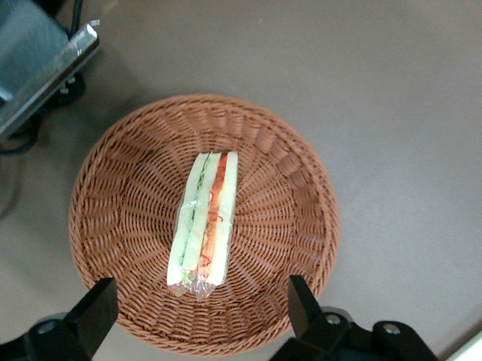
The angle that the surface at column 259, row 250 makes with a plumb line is 85 deg.
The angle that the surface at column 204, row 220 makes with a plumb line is 46 deg.
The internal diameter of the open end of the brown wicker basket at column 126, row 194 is 270 millimeters.
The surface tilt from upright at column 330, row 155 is 90 deg.
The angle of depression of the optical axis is 84 deg.
